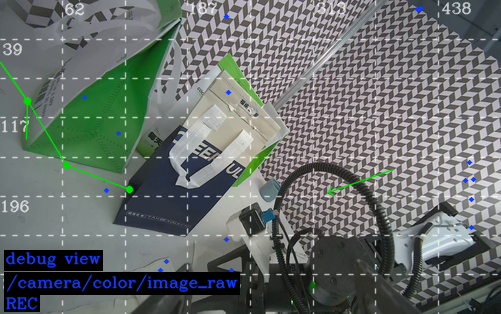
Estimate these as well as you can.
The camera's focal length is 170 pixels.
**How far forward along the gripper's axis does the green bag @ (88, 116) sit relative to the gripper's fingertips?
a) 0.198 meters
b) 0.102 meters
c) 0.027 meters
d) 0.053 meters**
a

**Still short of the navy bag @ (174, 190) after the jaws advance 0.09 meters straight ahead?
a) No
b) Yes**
b

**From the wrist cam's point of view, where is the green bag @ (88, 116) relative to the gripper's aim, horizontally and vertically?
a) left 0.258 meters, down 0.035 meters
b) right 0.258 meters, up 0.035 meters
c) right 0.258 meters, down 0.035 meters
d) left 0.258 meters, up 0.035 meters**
d

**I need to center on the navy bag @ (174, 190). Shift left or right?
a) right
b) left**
b

